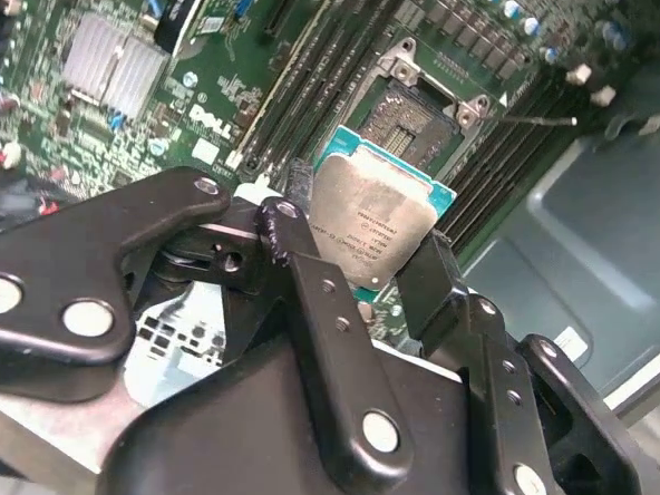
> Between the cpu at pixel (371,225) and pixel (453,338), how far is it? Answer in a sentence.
In the real scene, pixel (453,338) and the cpu at pixel (371,225) are separated by 1.9 inches, point to point.
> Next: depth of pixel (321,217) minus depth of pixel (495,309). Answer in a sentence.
Pixel (321,217) is more remote from the camera than pixel (495,309) by 0.9 inches.
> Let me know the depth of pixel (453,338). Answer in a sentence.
The camera is separated from pixel (453,338) by 4.4 inches.
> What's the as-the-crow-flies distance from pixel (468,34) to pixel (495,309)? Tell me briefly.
Straight-line distance, pixel (468,34) to pixel (495,309): 7.1 inches.
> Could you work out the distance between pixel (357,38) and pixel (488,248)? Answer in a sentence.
The 3D distance between pixel (357,38) and pixel (488,248) comes to 6.2 inches.
